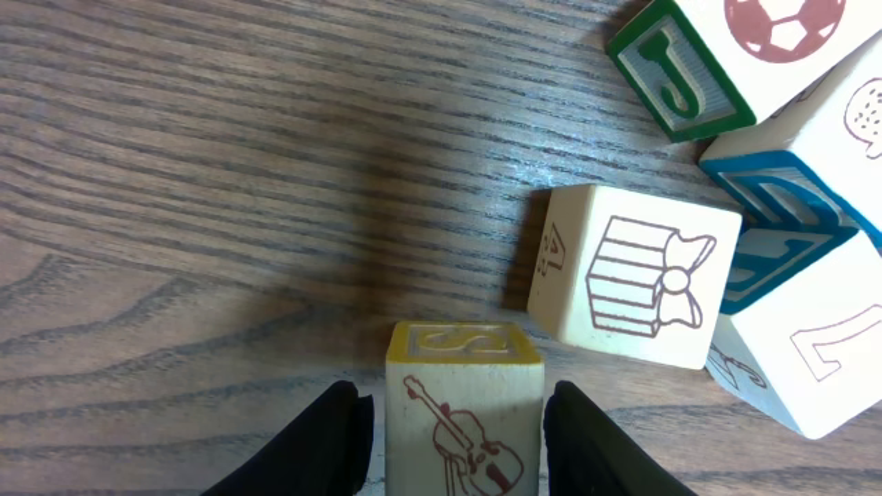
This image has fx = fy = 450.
- How far sideways must you move the gripper to be aligned with the white cube located at 797,166? Tell me briefly.
- 0.067 metres right, approximately.
- Distance from the jaw tips to the white cube located at 797,166 along the approach axis? Tell me briefly.
- 0.010 metres more.
- how far up or down should you move the gripper, in its own frame, to line up on the violin block located at 463,365? Tell me briefly.
- Jog 0.017 metres up.
- Measure the sideways offset of the violin block located at 463,365 from the jaws. Tell me briefly.
- Just about 0.005 metres right.
